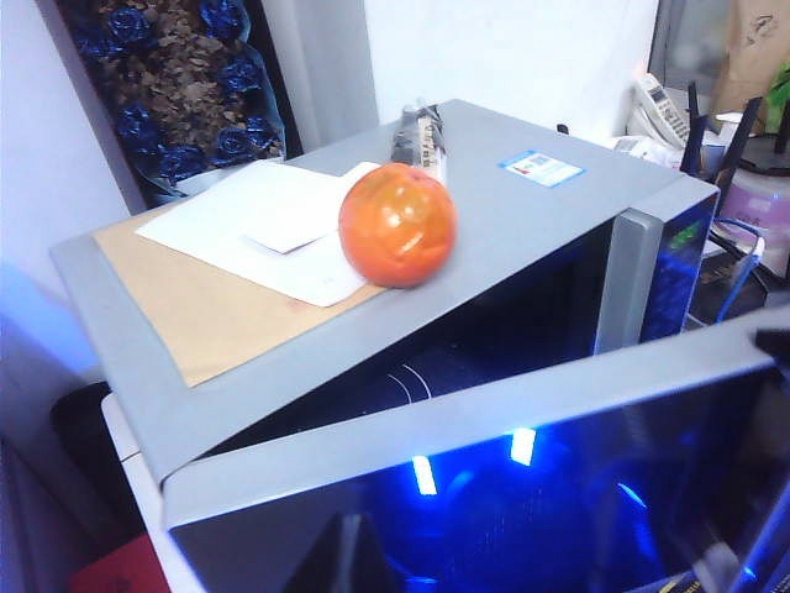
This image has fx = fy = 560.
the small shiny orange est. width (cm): 7.4
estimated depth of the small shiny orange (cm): 33.3
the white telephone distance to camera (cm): 101.8
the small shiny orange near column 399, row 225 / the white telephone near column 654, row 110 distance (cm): 87.3
